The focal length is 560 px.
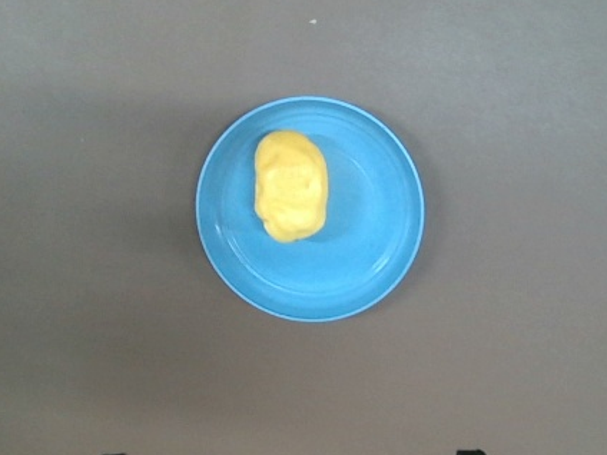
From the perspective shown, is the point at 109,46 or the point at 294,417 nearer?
the point at 109,46

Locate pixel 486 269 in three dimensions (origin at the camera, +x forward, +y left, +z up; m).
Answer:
(0.490, -0.165, -0.038)

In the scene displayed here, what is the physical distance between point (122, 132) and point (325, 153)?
7.24 inches

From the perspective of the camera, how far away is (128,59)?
19.43 inches

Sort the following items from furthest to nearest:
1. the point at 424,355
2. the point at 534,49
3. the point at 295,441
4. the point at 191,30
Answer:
1. the point at 295,441
2. the point at 424,355
3. the point at 191,30
4. the point at 534,49

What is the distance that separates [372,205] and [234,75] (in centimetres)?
16.3

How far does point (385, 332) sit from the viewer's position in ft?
1.695

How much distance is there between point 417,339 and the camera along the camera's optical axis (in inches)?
20.23

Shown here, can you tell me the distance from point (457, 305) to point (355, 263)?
0.102 meters

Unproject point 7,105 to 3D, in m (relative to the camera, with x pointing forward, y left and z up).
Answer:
(0.517, 0.266, 0.110)

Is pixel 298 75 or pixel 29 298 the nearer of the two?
pixel 298 75

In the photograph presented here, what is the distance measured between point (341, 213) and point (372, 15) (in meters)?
0.166

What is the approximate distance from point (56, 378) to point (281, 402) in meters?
0.235

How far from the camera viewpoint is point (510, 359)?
50.6 centimetres

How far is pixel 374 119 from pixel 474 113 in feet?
0.284

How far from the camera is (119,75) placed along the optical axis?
0.498 meters

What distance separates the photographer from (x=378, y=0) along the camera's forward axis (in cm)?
45.6

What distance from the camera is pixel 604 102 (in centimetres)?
44.7

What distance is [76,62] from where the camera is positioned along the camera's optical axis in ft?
1.641

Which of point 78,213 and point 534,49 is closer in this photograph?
point 534,49

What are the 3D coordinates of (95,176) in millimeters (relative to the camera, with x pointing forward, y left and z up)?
(520, 191, 46)

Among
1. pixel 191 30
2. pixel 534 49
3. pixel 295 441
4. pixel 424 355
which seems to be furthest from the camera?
pixel 295 441

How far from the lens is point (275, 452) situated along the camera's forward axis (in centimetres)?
56.0
